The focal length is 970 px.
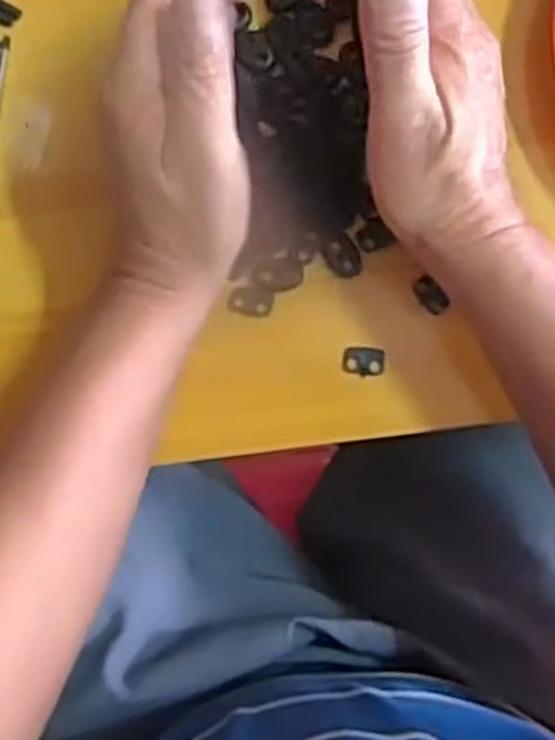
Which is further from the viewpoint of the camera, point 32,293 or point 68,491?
point 32,293

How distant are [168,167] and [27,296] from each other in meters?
0.126

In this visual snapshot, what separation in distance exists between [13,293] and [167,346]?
104mm

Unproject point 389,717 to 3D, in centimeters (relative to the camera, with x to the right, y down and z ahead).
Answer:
(4.5, 14.1, 40.7)

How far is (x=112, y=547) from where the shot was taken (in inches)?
15.41

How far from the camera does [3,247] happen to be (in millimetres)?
442

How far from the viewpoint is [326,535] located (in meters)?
0.563

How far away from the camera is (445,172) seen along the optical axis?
1.186ft

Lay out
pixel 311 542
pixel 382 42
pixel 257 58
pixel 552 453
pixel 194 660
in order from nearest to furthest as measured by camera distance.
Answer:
pixel 382 42, pixel 552 453, pixel 257 58, pixel 194 660, pixel 311 542

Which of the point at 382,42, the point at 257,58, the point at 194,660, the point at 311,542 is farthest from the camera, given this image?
the point at 311,542

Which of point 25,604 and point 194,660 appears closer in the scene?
point 25,604

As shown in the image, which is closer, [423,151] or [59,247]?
[423,151]

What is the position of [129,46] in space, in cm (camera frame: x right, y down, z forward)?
(-5.5, -12.1, 35.4)

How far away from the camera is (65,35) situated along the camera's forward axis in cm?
45.0

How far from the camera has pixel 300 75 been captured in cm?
43.6

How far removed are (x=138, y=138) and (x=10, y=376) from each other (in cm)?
14.6

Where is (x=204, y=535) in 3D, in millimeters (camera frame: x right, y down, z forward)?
(-41, 92, 545)

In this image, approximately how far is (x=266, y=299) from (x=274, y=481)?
22.6 cm

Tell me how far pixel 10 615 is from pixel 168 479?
0.623 feet

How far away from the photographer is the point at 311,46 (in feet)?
1.429

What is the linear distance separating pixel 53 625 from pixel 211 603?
166 mm

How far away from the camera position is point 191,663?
489mm

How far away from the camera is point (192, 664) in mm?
489
